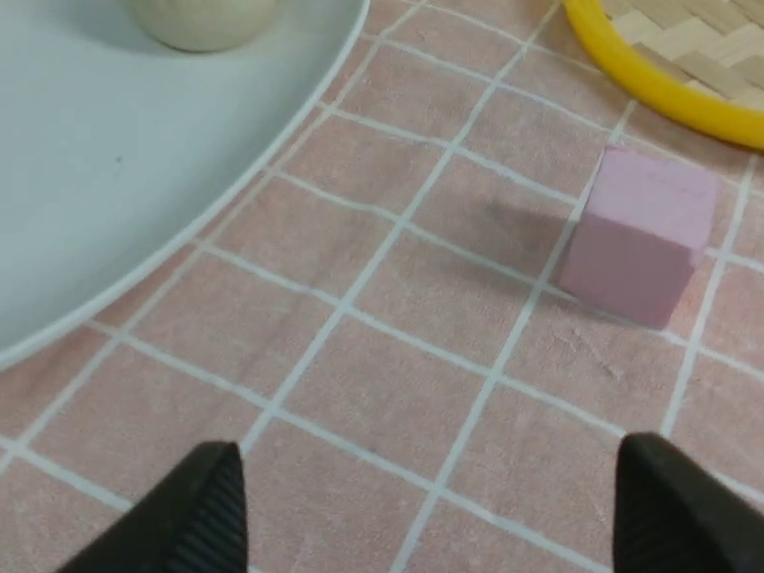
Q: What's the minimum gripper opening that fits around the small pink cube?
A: 34 mm
